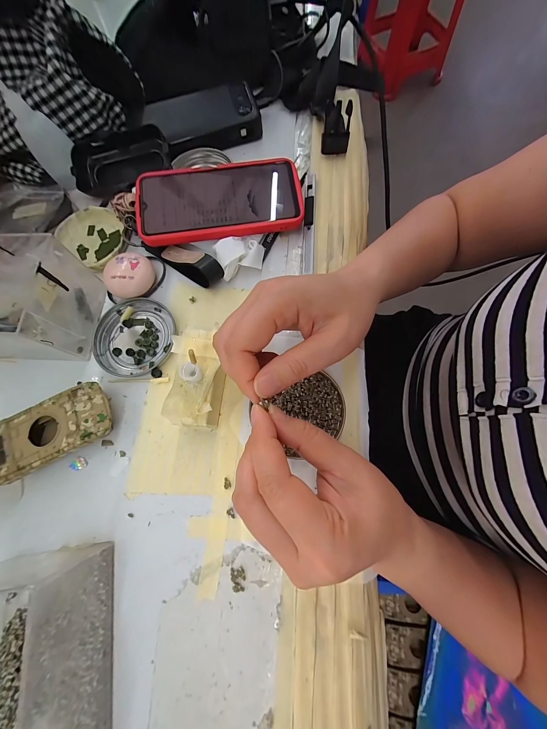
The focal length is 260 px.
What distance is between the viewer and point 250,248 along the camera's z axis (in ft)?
0.878

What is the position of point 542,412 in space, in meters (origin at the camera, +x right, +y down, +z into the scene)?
(0.174, 0.031, 0.167)

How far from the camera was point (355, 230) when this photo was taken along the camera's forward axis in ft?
0.902

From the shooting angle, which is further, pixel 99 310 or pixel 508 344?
pixel 99 310

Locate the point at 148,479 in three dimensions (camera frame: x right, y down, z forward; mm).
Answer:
(-106, 98, 220)

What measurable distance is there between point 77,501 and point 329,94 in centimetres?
51.6

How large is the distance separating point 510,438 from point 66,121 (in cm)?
51.4

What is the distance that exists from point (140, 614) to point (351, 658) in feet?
0.508

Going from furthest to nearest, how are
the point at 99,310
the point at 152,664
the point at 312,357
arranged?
1. the point at 99,310
2. the point at 152,664
3. the point at 312,357

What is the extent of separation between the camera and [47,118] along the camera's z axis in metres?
0.269

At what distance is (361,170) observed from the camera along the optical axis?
1.004 feet

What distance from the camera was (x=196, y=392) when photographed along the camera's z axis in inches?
8.06

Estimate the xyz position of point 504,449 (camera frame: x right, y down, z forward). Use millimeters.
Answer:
(162, 60, 180)

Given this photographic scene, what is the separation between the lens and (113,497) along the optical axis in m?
0.218

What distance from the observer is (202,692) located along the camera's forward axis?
0.591ft

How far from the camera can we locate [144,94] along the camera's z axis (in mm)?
323

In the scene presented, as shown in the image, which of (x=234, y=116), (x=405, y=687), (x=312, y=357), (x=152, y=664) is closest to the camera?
(x=312, y=357)

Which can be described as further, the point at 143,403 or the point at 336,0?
the point at 336,0

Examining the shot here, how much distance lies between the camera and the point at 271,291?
14.8 cm

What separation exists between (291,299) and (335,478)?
105 mm

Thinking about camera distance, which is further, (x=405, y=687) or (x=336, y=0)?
(x=405, y=687)

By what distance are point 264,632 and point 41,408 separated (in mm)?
248

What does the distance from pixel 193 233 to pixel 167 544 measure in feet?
0.915
